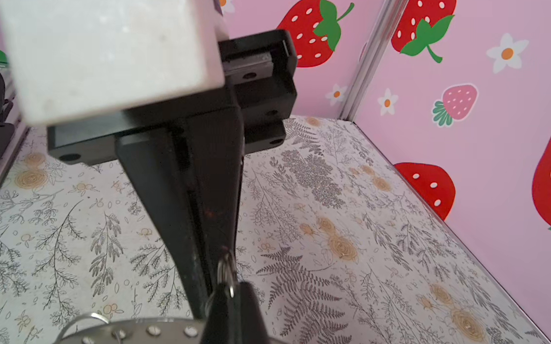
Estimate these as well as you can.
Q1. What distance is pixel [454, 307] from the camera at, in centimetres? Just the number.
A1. 51.5

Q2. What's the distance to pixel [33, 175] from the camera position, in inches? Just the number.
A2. 16.8

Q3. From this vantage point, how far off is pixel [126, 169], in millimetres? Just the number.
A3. 112

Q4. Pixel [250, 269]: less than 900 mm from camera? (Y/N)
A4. Y

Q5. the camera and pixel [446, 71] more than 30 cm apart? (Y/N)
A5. Y

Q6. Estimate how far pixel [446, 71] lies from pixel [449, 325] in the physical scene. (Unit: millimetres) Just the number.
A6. 437

